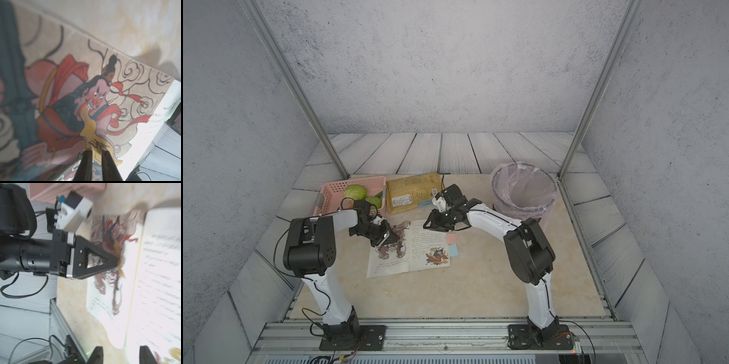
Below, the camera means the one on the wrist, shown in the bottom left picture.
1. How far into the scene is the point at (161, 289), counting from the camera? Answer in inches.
6.6 inches.
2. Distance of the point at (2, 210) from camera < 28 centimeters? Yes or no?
Yes.
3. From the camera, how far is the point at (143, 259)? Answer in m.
0.193 meters.
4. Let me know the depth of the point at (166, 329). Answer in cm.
16.8 centimeters.
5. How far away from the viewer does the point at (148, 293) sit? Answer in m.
0.189 meters.
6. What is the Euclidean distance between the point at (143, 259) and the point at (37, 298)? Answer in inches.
21.8 inches.
